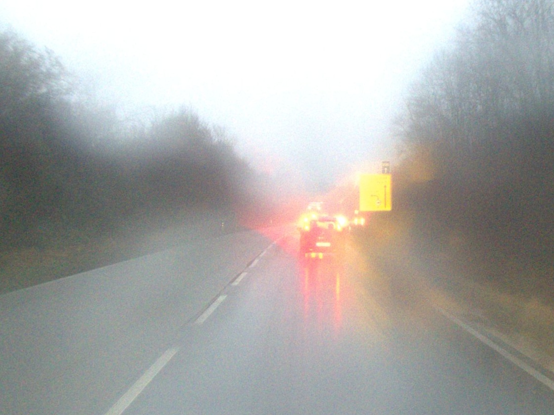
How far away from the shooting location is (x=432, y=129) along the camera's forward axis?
56578 mm

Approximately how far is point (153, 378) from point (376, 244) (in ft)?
166

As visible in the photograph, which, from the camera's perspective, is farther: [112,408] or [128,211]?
[128,211]

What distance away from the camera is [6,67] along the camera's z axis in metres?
29.5

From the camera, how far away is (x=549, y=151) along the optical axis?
2246cm

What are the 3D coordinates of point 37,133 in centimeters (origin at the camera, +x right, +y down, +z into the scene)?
(-932, -277, 3188)

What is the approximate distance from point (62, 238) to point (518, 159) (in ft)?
65.7

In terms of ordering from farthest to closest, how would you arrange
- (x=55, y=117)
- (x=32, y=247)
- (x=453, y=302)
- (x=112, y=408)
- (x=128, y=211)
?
(x=128, y=211) > (x=55, y=117) > (x=32, y=247) > (x=453, y=302) > (x=112, y=408)

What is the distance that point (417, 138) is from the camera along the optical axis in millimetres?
56900

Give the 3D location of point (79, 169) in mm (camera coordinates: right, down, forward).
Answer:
(-8817, -1608, 36471)

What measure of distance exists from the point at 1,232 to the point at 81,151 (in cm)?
1262

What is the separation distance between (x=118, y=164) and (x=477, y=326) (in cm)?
3649

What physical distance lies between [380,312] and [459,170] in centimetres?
2037

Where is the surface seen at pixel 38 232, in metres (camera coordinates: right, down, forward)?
(-8.40, 0.83, 28.80)

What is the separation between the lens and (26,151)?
3132cm

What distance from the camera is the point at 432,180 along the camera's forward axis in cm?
5672

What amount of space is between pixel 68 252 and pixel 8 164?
373 cm

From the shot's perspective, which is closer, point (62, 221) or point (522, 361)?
point (522, 361)

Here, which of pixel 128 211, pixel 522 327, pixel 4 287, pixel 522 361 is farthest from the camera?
pixel 128 211

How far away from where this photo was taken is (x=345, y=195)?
57.6m

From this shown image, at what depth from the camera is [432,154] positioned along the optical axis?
56.7 meters

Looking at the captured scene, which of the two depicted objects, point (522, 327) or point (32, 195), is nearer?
point (522, 327)

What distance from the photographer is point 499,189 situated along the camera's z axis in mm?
33220
